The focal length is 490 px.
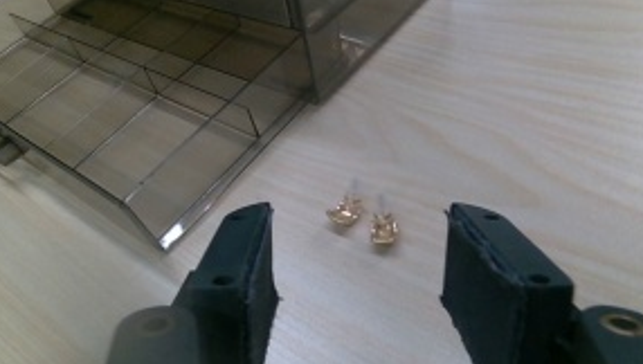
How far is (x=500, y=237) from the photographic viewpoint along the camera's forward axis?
85 mm

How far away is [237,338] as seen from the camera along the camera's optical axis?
0.072 meters

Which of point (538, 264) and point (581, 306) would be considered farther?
point (581, 306)

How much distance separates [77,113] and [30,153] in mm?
32

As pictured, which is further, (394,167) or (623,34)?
(623,34)

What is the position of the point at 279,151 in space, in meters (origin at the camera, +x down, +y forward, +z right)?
(-0.013, 0.218, -0.018)

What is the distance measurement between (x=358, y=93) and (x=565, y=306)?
17.7 centimetres

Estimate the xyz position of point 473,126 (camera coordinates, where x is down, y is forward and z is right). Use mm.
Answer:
(-23, 208, 64)

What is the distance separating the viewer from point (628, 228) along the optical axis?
6.50 inches

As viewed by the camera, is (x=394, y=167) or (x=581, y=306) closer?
(x=581, y=306)

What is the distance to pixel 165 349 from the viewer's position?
2.44 inches

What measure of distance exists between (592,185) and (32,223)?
229 millimetres

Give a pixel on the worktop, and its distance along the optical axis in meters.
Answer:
(632,111), 0.200 meters

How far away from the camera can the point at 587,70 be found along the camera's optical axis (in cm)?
22.0

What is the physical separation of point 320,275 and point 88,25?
0.253 metres

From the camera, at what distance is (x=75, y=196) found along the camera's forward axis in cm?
22.0

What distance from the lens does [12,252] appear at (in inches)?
8.01

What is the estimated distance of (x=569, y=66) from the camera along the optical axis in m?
0.224
